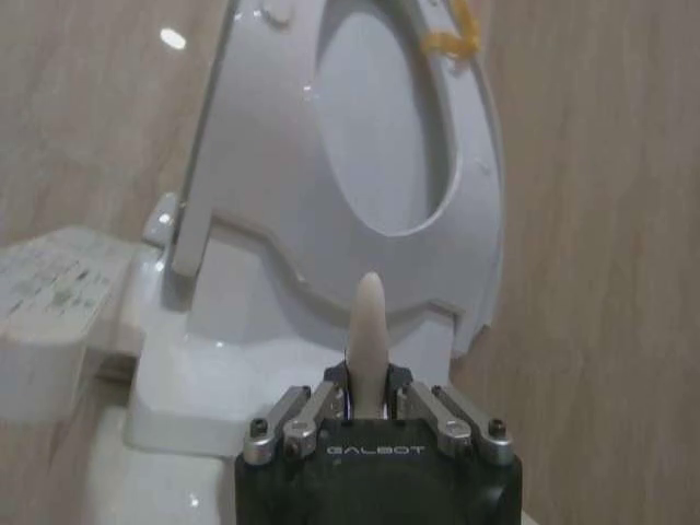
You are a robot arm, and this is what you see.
Estimate how far from the lens the point at (x=267, y=223) is. No need to be exact. Tell me briefly. 34 cm.
how far away is the point at (x=408, y=394) from the camera in this shot
No need to be exact. Answer in a sentence. The depth is 16 cm.
Along the viewing direction, how far away is the point at (x=330, y=86)? No need to be exact. Tell me briefly. About 44 cm.
Camera distance of the point at (x=660, y=150)? No need to be exact. Answer in a sentence. The point at (x=660, y=150) sits about 59 cm away.
How far is the point at (x=496, y=349) from where the picture was taken? No need to be exact. Tell me briefly. 76 cm.
